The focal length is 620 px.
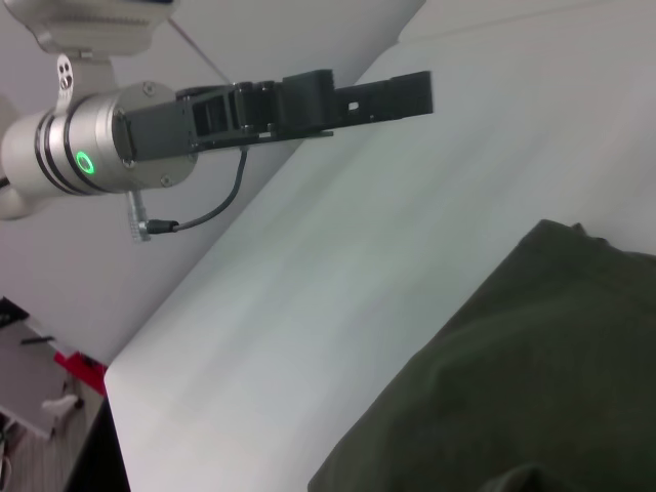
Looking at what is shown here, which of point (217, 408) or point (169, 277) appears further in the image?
point (169, 277)

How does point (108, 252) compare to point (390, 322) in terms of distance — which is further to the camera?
point (108, 252)

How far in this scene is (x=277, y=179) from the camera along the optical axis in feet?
2.773

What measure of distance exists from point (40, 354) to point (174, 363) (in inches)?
114.44

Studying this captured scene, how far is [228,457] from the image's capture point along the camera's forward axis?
479 millimetres

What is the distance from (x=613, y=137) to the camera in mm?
417

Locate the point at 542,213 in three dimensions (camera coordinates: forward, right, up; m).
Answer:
(0.410, 0.137, 0.023)

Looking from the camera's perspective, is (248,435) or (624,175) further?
(248,435)

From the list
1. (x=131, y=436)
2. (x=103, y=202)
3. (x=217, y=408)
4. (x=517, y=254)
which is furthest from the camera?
(x=103, y=202)

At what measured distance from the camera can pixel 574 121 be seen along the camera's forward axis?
1.506 ft

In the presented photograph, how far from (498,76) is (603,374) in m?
0.405

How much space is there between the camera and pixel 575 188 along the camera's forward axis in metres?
0.408

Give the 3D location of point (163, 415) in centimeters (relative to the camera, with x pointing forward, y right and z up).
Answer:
(60.3, -16.4, -16.1)

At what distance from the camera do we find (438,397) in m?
0.295

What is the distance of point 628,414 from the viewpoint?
0.759 feet

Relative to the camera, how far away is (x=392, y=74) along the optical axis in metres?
0.801

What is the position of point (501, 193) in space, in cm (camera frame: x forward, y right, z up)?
(45.8, 12.3, 4.1)

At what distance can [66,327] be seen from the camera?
32.15 inches

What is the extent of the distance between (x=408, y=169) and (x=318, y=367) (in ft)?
0.720

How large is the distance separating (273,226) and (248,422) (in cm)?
29.9

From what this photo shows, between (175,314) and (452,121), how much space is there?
16.11 inches

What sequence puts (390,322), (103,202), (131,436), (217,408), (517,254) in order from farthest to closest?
(103,202) > (131,436) > (217,408) > (390,322) > (517,254)

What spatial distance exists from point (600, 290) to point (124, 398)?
0.569 metres
